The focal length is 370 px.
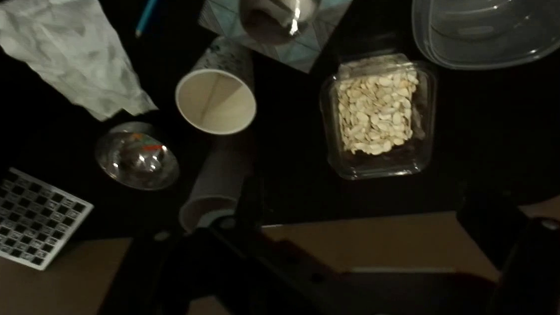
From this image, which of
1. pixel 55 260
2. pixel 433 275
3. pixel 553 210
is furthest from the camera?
pixel 55 260

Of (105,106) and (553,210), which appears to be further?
(553,210)

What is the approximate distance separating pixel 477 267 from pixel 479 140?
22.7 centimetres

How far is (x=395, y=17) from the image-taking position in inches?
17.44

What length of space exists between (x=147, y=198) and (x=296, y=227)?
0.301 metres

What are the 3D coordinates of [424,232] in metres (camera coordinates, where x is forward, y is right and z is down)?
(0.690, 0.275, 0.143)

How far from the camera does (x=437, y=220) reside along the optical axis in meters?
0.699

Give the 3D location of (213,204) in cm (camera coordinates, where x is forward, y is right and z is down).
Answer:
(50.7, -9.1, 6.4)

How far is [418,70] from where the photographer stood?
440 mm

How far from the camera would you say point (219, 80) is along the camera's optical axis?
0.480 m

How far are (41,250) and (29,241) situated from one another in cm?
2.8

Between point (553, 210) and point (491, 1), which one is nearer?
point (491, 1)

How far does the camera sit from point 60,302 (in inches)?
28.53

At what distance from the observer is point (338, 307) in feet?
0.239

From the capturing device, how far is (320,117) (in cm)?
55.7

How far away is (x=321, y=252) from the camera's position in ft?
2.318

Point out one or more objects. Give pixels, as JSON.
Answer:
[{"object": "clear container", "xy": [384, 173]}]

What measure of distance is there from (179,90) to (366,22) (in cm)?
24.3
